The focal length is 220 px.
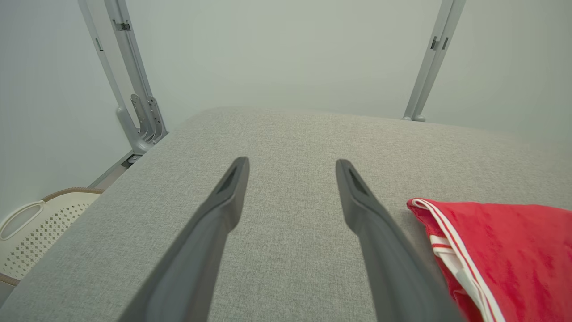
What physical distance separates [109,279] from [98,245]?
0.05 meters

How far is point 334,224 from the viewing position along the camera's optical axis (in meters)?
0.24

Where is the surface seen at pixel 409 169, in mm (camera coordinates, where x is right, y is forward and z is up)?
(177, 307, -23)

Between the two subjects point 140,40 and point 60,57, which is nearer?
point 60,57

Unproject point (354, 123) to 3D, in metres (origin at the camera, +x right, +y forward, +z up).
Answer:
(0.137, 0.430, 0.060)

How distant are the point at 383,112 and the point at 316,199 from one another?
24.02 inches

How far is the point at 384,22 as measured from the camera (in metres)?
0.61

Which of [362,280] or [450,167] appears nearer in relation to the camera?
[362,280]

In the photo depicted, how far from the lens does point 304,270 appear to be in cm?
20.1

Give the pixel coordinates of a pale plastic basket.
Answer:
(39, 224)

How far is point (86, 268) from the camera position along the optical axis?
20.4 cm

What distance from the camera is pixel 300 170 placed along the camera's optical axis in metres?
0.30

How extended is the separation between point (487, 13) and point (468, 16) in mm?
52

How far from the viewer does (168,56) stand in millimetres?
733

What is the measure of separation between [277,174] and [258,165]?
0.112 feet

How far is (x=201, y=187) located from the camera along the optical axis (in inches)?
11.13

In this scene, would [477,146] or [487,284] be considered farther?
[477,146]

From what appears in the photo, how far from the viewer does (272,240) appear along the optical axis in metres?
0.22
